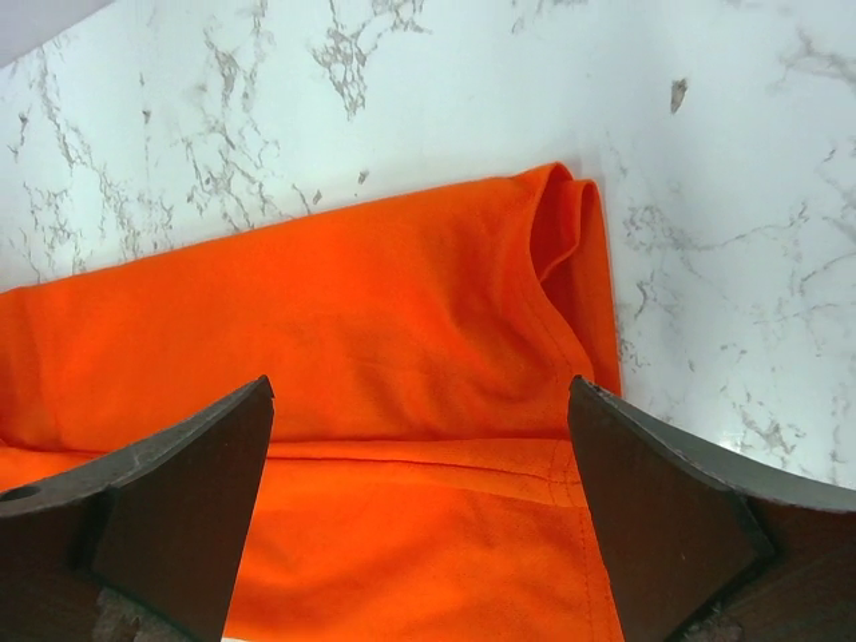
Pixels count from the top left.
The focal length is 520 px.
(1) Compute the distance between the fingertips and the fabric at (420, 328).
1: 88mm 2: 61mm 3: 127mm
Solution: 1: 88mm
